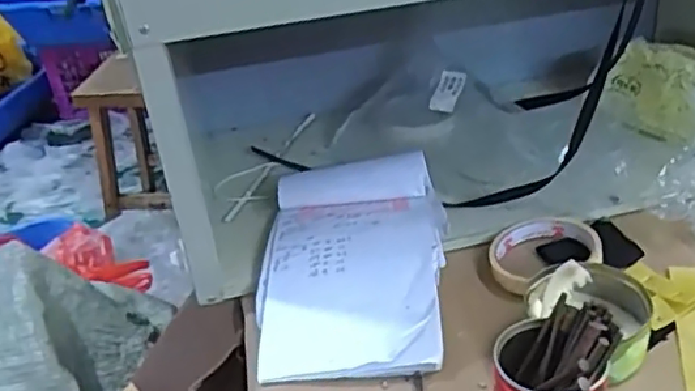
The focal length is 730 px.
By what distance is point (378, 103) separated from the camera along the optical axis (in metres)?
0.822

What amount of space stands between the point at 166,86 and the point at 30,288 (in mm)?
535

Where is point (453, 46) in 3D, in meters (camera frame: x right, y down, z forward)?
(0.126, -0.175, 0.863)

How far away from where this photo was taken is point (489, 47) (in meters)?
0.875

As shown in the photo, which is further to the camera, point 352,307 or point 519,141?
point 519,141

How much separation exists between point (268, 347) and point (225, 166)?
300 millimetres

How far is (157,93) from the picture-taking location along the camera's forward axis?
53.1cm

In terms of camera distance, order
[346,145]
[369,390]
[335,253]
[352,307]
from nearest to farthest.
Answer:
[369,390] → [352,307] → [335,253] → [346,145]

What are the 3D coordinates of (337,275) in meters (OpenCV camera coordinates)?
(-0.008, 0.063, 0.578)

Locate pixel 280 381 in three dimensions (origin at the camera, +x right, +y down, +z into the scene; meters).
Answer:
(-0.047, 0.129, 0.508)

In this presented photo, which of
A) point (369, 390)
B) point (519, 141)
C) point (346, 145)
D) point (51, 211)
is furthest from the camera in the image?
point (51, 211)

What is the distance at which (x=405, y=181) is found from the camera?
2.169 feet

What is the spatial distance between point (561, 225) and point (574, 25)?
0.367m

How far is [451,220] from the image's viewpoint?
657 millimetres

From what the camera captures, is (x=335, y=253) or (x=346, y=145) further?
(x=346, y=145)

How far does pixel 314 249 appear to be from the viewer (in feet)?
1.979

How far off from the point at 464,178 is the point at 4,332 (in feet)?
1.987

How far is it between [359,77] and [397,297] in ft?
1.334

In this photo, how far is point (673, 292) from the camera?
0.543 metres

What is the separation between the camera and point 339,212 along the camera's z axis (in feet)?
2.119

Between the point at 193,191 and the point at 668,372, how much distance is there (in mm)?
376

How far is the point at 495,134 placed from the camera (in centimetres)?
70.1
